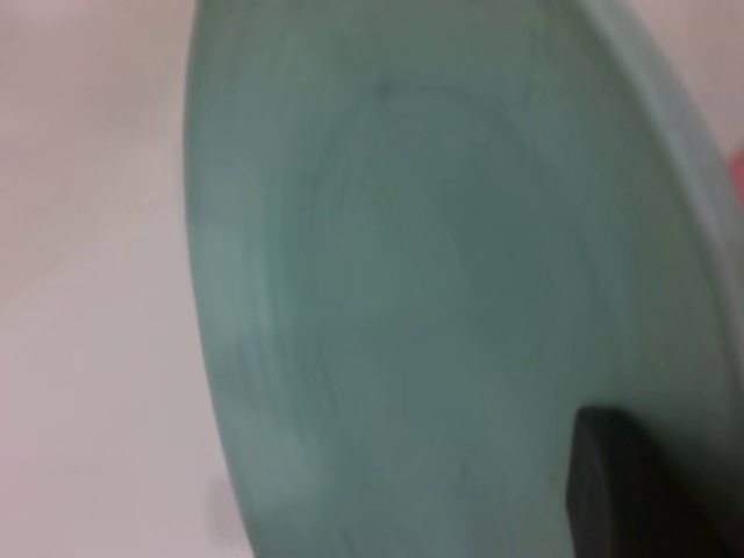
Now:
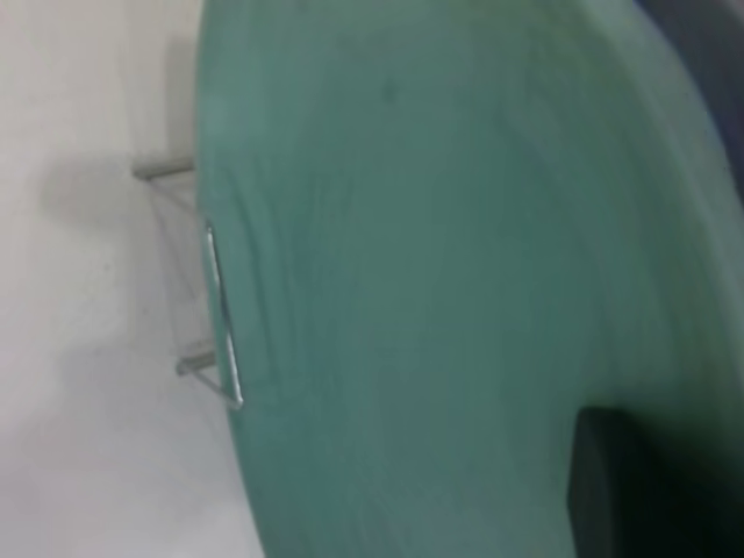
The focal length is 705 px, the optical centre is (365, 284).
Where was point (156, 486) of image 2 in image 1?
out of view
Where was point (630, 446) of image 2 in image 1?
on the gripper
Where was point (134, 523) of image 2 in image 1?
out of view
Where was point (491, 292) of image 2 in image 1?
out of view
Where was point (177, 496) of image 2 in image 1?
out of view
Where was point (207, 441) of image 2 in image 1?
out of view
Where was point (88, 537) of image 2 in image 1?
out of view
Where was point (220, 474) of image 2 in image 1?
out of view
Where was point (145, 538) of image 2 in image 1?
out of view
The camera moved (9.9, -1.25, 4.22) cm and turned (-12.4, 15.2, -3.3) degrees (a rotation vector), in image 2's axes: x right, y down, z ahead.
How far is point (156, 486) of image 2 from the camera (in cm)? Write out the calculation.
Same point in image 1: out of view, so can't triangulate
Depth ≈ 32.0 cm
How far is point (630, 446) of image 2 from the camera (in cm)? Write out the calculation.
Same point in image 1: it moves with the camera, so can't triangulate
Depth ≈ 10.8 cm
